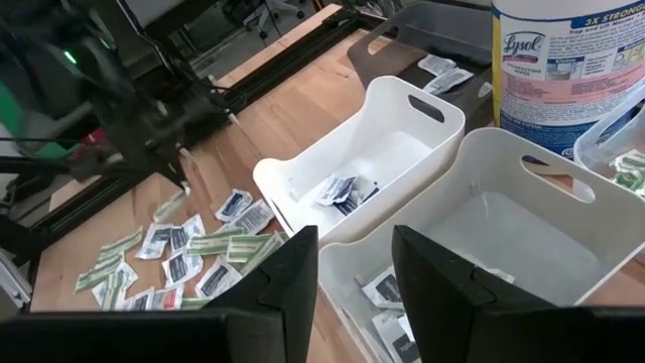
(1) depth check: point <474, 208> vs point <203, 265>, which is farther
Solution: point <203, 265>
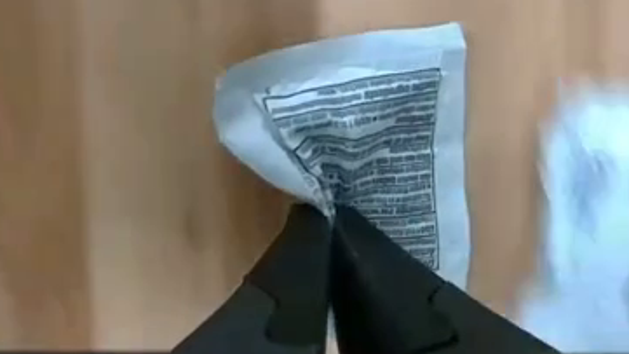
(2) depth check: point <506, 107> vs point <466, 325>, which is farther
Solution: point <506, 107>
